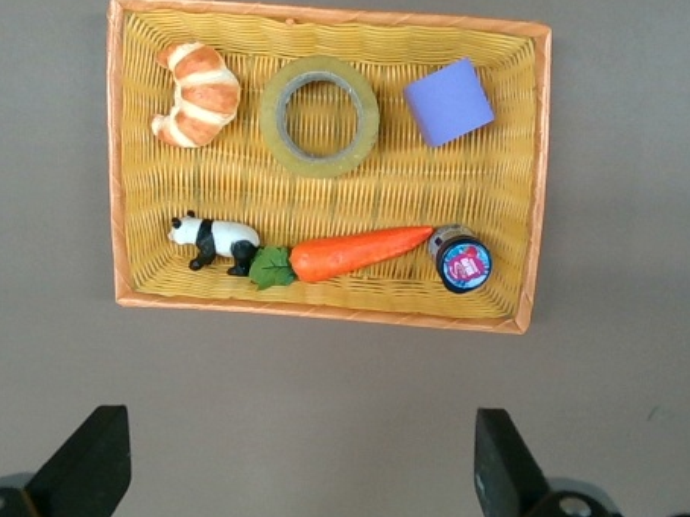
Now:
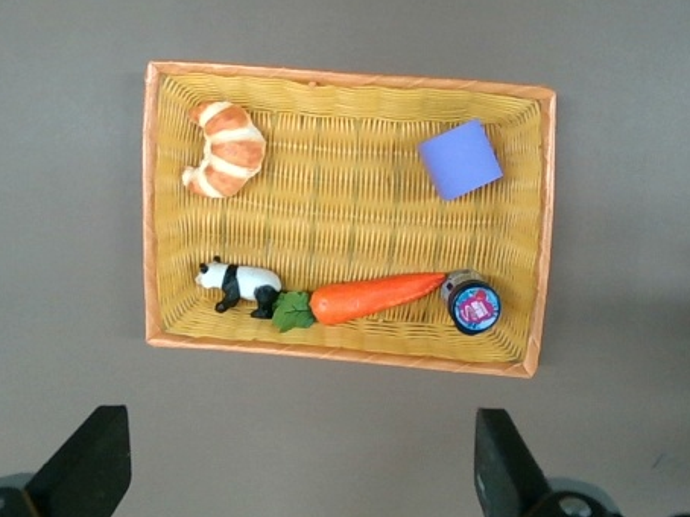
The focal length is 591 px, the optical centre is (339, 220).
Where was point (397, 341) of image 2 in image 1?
[383, 298]
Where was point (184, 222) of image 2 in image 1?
[155, 175]
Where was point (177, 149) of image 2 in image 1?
[145, 96]
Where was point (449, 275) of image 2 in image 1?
[437, 230]
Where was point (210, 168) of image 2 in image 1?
[181, 114]
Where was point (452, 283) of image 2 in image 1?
[441, 238]
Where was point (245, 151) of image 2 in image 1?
[219, 95]
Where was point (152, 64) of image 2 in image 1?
[115, 0]
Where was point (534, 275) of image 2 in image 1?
[527, 226]
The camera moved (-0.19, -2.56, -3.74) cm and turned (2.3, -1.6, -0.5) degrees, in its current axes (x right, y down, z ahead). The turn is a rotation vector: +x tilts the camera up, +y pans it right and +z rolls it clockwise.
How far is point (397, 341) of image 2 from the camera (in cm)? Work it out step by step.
Match in image 1: (383, 298)
Lens distortion: small
With the camera's turn undone = (383, 298) rotated by (-2.3, 1.6, 0.5) degrees = (399, 323)
Parallax in y = 323 − 341 = -18 px
Pixels from centre = 323 − 220 = 103 px
Depth = (focal length × move down − pixels from centre × move ahead) / parallax = (591 × (-2.56) − 103 × (-3.74)) / (-18) = (-1512.96 − (-385.22)) / (-18) = -1127.74 / (-18) = 62.7 cm
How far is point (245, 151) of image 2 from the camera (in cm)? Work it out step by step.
Match in image 1: (219, 95)
Lens distortion: small
With the camera's turn undone = (219, 95) rotated by (-2.3, 1.6, 0.5) degrees = (238, 119)
Parallax in y = 119 − 151 = -32 px
Pixels from centre = 119 − 220 = -101 px
Depth = (focal length × move down − pixels from centre × move ahead) / parallax = (591 × (-2.56) − (-101) × (-3.74)) / (-32) = (-1512.96 − 377.74) / (-32) = -1890.7 / (-32) = 59.1 cm
